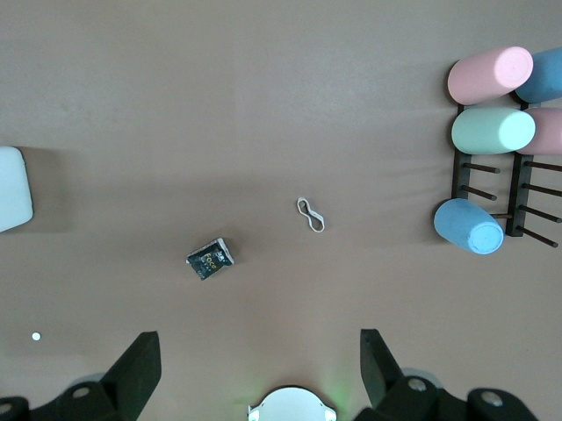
Operator: Looking at the black wrapper, how wide is it?
a. 10cm b. 1cm c. 3cm d. 5cm
Robot: d
